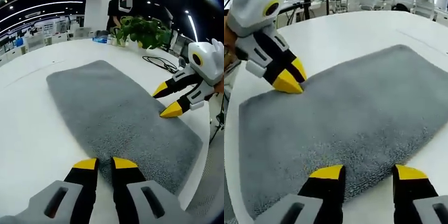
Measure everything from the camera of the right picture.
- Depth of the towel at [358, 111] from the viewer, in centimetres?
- 16.0 cm.
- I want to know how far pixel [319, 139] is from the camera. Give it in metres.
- 0.145 m.
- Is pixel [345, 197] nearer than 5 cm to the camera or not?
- No.
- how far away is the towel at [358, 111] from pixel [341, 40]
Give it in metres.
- 0.290 m.
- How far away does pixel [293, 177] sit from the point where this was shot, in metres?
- 0.122 m.
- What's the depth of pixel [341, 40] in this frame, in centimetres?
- 35.7 cm.
